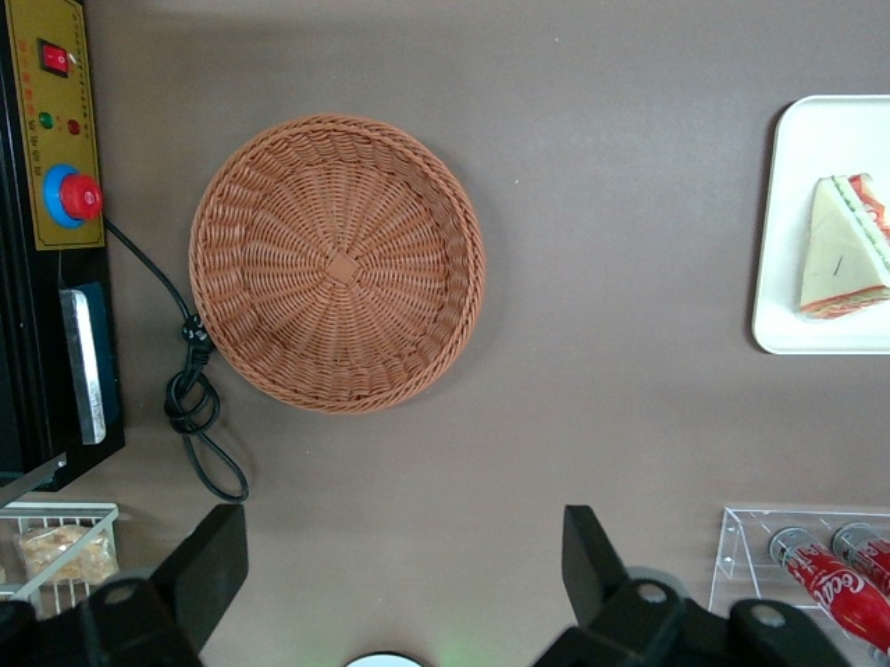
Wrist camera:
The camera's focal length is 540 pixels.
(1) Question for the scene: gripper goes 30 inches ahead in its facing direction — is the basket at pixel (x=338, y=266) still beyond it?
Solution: no
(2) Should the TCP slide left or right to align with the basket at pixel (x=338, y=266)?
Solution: left
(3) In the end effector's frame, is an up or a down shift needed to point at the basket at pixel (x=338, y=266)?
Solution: up
